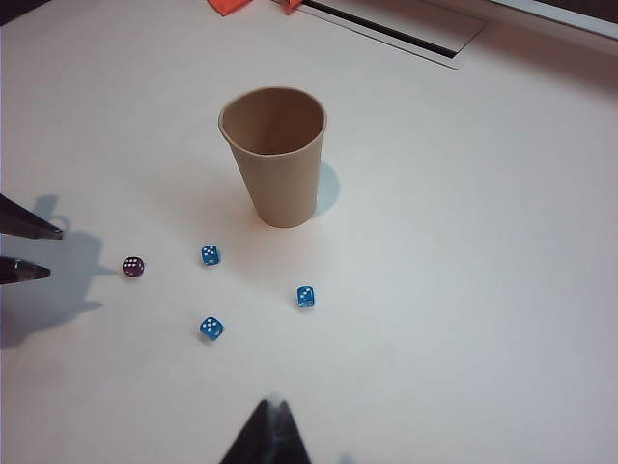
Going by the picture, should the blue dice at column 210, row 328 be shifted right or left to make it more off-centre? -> left
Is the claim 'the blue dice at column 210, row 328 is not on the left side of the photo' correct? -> no
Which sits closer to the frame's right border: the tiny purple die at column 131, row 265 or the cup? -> the cup
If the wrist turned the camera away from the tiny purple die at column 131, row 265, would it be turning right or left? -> right
